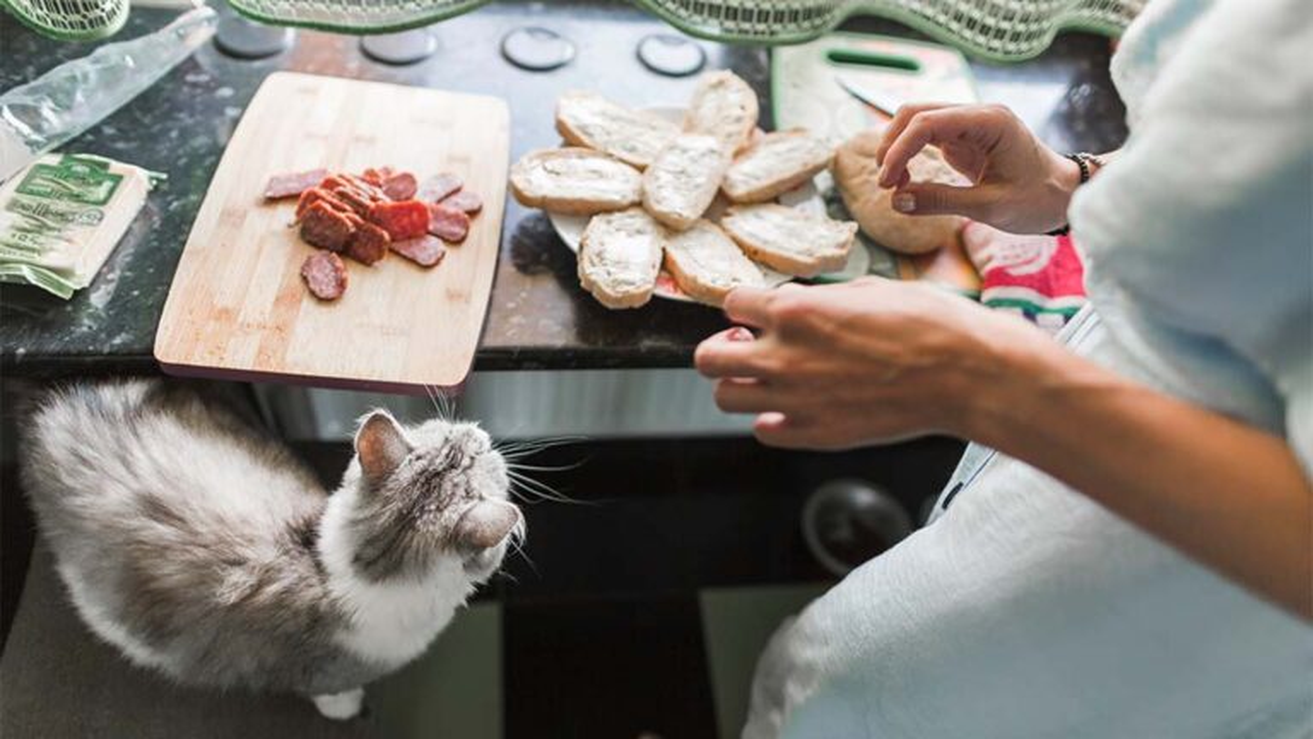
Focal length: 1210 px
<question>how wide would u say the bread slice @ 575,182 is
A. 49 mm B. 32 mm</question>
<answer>A</answer>
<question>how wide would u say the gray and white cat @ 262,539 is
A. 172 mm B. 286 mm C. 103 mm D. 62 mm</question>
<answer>A</answer>
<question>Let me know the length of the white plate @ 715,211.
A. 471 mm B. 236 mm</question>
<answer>B</answer>
